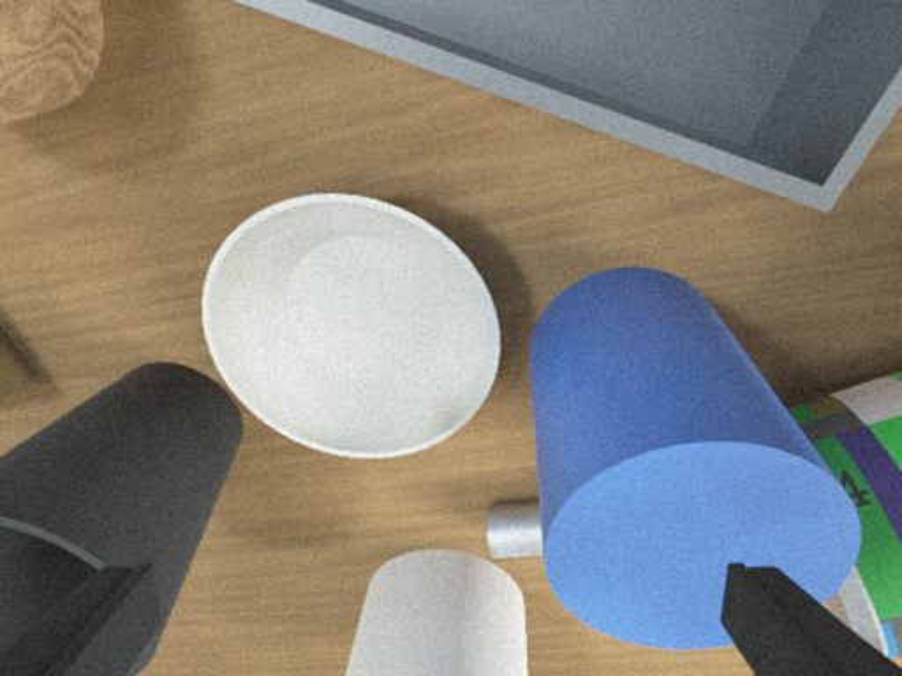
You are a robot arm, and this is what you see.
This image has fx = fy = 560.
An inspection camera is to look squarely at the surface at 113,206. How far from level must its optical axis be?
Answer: 90 deg
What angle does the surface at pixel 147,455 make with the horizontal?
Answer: 83 deg
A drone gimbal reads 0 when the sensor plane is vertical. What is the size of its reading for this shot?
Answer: 60 deg
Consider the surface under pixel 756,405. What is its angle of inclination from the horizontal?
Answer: 90 deg
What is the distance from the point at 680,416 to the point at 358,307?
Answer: 9.9 centimetres
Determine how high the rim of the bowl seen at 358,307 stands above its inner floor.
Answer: 1.8 centimetres
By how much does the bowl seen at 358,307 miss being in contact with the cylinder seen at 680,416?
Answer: 1.1 centimetres
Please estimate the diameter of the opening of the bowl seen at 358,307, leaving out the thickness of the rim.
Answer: 7.7 centimetres
